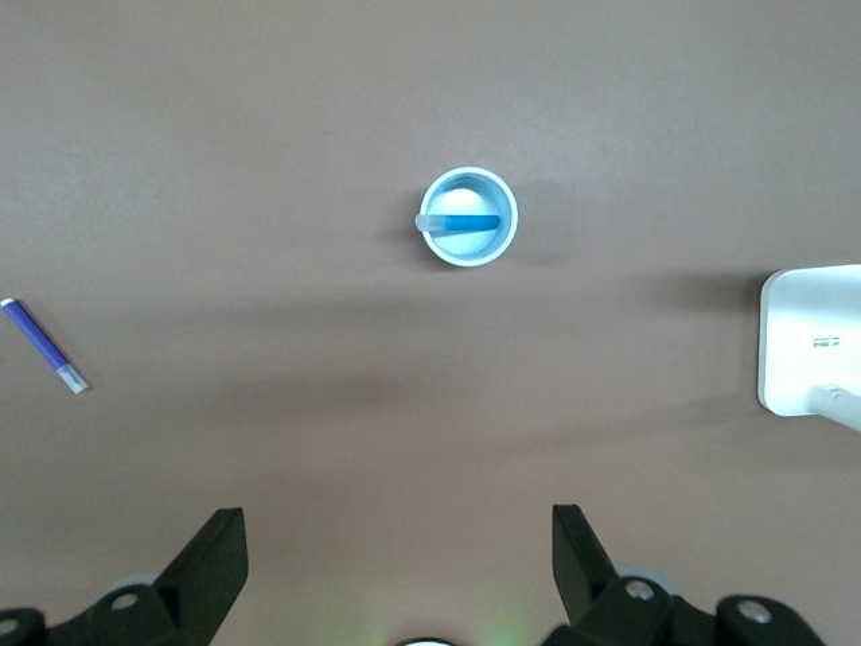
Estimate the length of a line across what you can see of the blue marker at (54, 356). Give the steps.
Physical size ~ 13.3 cm
Endpoints: (5, 299), (83, 390)
Size in pixels = sqrt((83 - 5)**2 + (390 - 299)**2) = 120 px
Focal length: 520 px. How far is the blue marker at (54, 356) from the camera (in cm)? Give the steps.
Depth = focal length * physical size / size in pixels = 520 * 13.3 / 120 = 57.6 cm
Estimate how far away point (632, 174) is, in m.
0.561
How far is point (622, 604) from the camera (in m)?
0.100
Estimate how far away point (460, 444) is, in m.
0.626
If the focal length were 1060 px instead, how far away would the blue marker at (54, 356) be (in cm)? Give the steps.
Depth = focal length * physical size / size in pixels = 1060 * 13.3 / 120 = 117.5 cm
